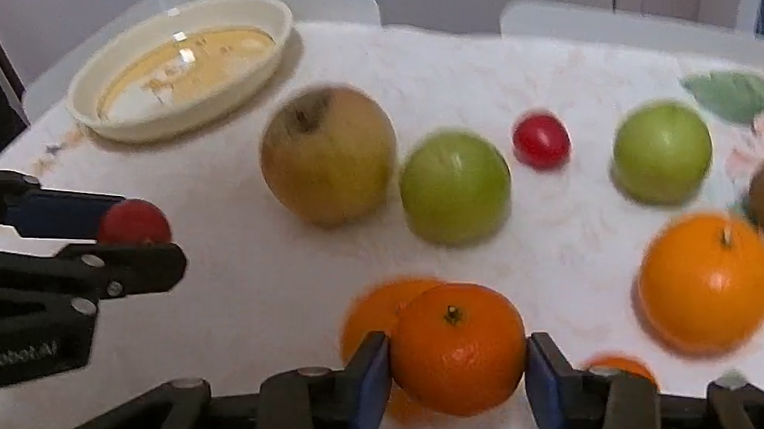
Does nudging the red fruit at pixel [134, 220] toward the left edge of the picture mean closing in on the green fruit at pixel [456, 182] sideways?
No
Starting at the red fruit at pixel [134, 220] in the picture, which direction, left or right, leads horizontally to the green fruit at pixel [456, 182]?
Right
